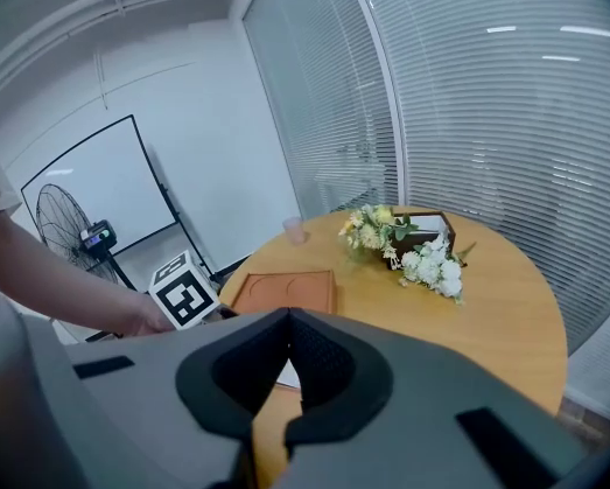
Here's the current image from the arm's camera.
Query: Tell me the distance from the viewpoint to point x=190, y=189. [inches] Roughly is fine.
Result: 56 inches
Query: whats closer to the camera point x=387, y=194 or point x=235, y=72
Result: point x=387, y=194
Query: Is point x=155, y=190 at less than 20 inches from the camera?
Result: no
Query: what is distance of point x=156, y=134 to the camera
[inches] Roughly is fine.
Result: 42 inches
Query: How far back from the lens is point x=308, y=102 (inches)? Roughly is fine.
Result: 37 inches
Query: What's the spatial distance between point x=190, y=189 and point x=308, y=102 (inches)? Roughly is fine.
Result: 50 inches
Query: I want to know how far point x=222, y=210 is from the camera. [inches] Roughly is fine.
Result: 65 inches
